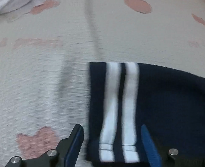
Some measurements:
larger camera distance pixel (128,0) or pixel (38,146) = Pixel (128,0)
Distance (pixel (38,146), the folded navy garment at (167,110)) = 0.17 m
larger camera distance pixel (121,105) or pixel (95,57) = Pixel (95,57)
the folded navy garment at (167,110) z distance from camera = 0.15 m
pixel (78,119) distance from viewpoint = 0.16 m
